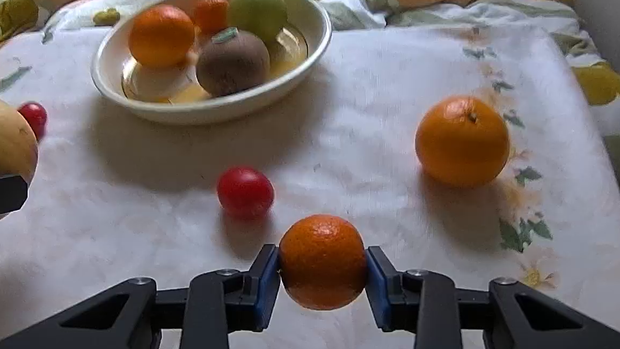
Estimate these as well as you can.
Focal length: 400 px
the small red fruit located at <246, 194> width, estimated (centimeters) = 3.1
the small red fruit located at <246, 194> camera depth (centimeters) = 20.6
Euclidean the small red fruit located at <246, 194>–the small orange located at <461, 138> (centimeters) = 11.8
